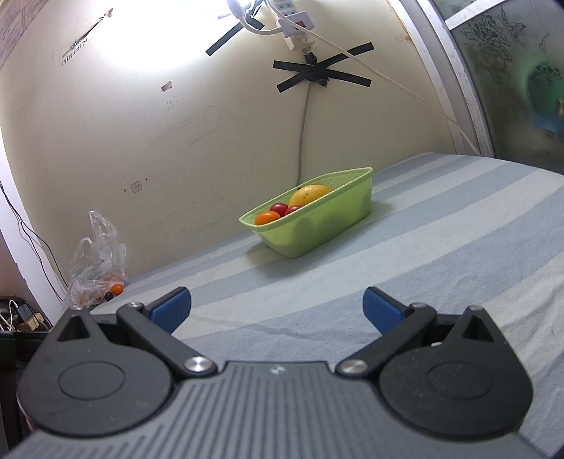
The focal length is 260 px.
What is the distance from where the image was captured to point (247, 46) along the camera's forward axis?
45.9 centimetres

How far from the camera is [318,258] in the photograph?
0.27m

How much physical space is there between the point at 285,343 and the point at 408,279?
0.326 feet

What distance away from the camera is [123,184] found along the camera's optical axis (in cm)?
58.5

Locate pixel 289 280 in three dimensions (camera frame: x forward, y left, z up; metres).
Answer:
(0.260, -0.013, -0.052)

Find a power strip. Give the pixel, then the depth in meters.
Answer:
(292, 25), 0.364 meters

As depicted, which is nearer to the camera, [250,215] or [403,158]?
[250,215]

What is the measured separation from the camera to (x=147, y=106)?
0.52 m

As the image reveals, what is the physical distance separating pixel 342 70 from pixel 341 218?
0.36 metres

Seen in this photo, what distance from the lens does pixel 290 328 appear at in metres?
0.19

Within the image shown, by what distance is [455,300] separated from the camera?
128 millimetres

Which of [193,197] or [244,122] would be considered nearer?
[244,122]

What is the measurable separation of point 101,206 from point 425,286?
2.457ft

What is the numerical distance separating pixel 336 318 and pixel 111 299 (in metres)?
0.60

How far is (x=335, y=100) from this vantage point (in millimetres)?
483

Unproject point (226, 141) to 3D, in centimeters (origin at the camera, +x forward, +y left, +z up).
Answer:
(53.3, 10.7, 18.5)

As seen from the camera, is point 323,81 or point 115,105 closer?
point 323,81

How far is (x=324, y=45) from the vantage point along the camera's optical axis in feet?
1.46
